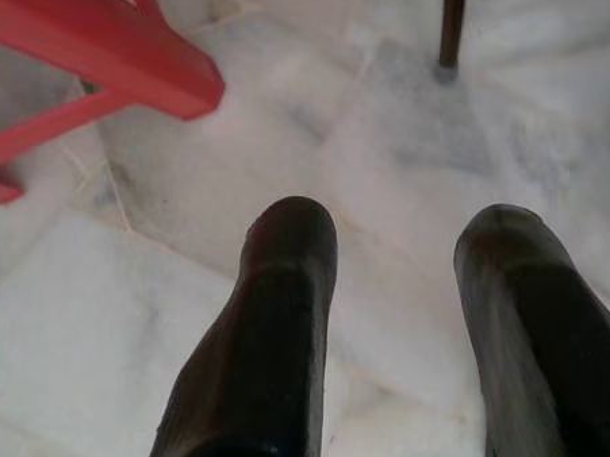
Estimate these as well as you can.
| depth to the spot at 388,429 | 62.7cm |
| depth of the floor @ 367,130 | 63.3cm |
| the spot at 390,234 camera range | 62.9cm |
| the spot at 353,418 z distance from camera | 63.7cm |
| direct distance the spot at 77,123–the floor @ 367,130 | 31.0cm |
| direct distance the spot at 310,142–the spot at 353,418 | 32.5cm |
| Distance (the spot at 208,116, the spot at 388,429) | 42.4cm |
